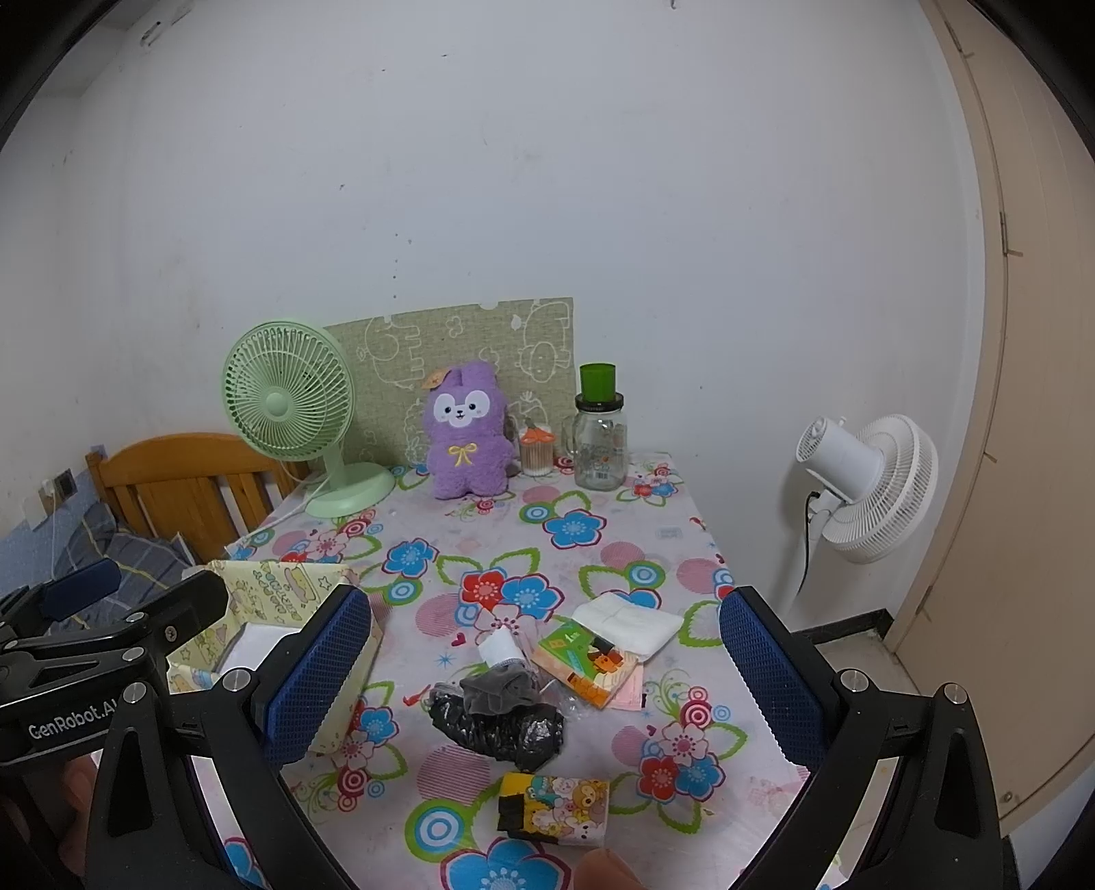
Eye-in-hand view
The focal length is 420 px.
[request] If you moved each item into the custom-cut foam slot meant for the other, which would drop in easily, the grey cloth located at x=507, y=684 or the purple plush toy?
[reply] The grey cloth.
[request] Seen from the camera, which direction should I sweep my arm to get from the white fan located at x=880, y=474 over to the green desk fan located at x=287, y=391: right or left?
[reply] Left.
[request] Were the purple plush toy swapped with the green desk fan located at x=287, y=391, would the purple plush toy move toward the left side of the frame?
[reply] Yes.
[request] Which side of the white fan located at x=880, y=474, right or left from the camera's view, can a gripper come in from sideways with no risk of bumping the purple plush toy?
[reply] Right.
